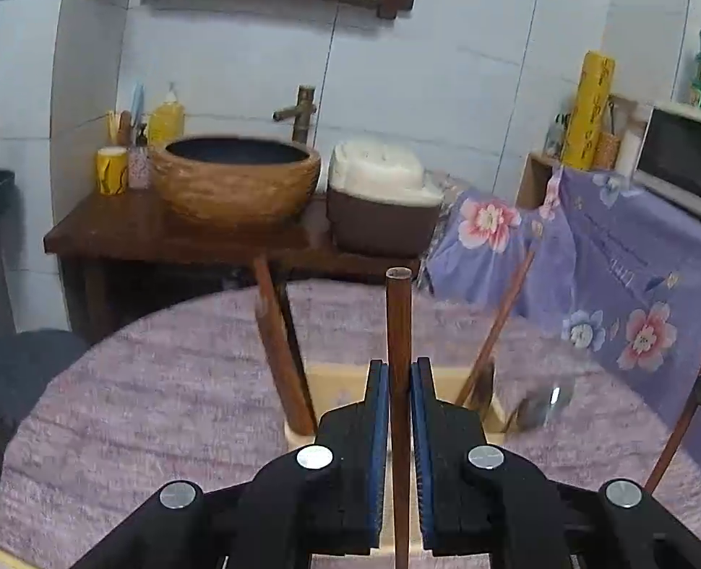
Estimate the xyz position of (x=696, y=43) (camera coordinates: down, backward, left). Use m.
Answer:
(-0.669, -0.814, -0.946)

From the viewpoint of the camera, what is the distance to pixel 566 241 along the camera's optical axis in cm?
101.7

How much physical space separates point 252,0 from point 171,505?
1232 mm

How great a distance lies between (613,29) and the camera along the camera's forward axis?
108.8 cm

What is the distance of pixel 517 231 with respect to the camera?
89.3 centimetres

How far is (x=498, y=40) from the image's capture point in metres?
1.13

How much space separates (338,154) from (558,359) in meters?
0.55

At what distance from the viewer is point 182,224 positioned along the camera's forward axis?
0.88 meters

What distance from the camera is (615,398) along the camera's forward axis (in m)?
0.53

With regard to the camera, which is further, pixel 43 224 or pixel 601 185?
pixel 601 185

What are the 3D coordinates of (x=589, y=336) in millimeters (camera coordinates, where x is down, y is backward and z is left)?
(133, -961, -574)

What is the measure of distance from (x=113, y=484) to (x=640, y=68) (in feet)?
4.96

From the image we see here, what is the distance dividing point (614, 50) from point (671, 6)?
277 mm

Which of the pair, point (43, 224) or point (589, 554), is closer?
point (589, 554)

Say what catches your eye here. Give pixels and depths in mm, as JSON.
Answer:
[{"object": "round desk", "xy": [168, 411], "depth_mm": 431}]

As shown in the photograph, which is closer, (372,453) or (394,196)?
(372,453)

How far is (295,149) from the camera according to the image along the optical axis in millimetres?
1032

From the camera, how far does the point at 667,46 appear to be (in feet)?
2.89
